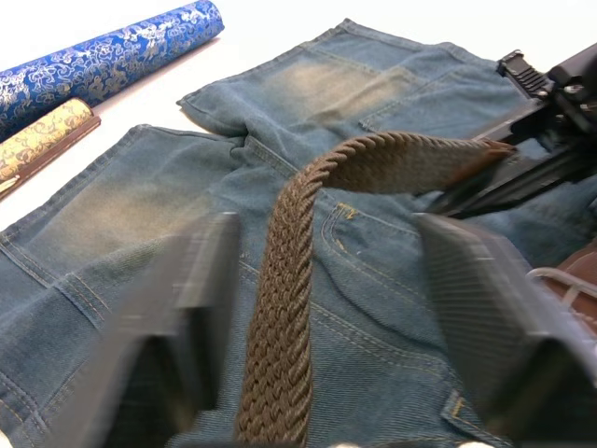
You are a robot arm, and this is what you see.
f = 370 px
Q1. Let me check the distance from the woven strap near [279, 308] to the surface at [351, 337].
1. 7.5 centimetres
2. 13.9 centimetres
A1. 2

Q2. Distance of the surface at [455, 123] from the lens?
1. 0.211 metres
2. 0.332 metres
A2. 2

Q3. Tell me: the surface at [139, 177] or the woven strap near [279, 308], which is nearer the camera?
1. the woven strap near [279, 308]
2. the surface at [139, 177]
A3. 1

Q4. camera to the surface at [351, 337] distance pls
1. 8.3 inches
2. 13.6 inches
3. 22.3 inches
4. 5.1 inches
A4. 1

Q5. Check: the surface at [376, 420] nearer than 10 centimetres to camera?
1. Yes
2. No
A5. 2

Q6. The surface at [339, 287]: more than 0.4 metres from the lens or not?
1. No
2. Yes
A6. 1

